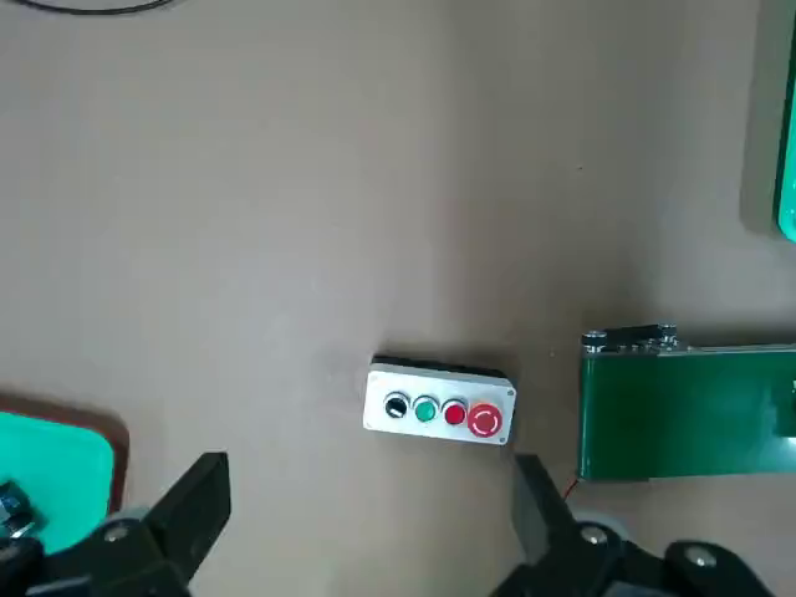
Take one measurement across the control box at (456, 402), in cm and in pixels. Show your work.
Physical size ≈ 16.9 cm
Opposite edges: (365, 391), (512, 409)
Size in pixels = √((512 − 365)² + (409 − 391)²) = 148 px
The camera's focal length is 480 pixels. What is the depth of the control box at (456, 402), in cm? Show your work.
Distance = focal length × physical size ÷ size in pixels = 480 × 16.9 ÷ 148 = 54.8 cm
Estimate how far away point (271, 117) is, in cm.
55.8
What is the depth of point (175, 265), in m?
0.588
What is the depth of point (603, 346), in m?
0.550
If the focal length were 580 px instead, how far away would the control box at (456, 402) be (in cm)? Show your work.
Distance = focal length × physical size ÷ size in pixels = 580 × 16.9 ÷ 148 = 66.2 cm
